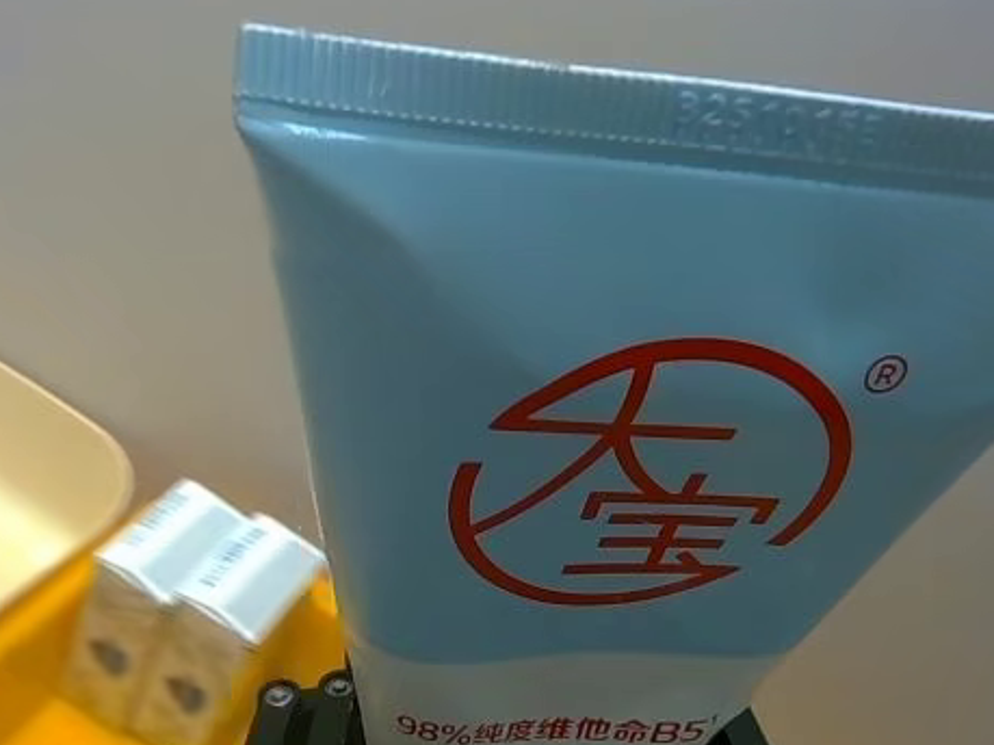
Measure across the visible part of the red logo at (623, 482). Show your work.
Actual span ≈ 3.7 cm
Edge pixels: (460, 548), (834, 398)
Span in the image = √((834 - 460)² + (548 - 398)²) = 403 px
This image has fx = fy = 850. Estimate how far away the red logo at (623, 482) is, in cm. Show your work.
Distance from the camera = focal length × actual span / span in the image = 850 × 3.7 / 403 = 7.8 cm
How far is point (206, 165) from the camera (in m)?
0.327
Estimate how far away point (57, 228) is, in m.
0.373
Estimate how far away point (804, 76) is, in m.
0.235
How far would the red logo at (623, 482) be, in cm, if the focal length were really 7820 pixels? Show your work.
Distance from the camera = focal length × actual span / span in the image = 7820 × 3.7 / 403 = 71.8 cm
